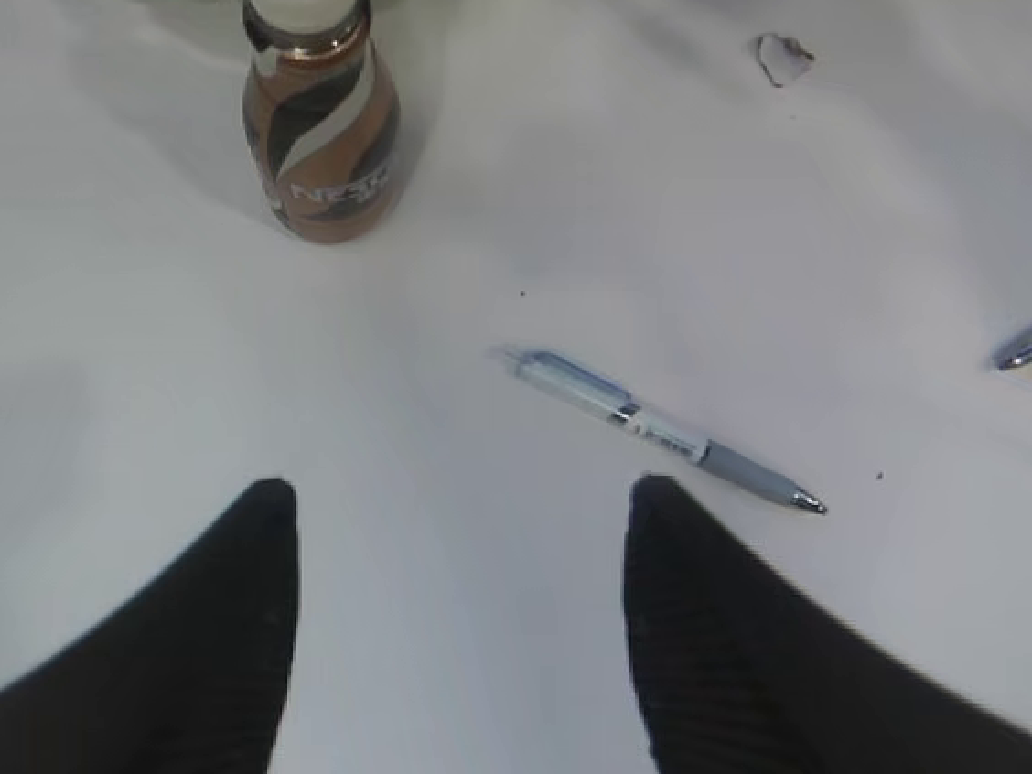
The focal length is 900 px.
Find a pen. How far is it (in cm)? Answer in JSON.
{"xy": [549, 372], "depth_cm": 37.9}
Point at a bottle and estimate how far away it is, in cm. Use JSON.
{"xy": [322, 114], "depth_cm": 28.9}
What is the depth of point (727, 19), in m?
0.435
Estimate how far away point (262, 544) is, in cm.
9.9
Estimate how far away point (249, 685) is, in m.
0.096
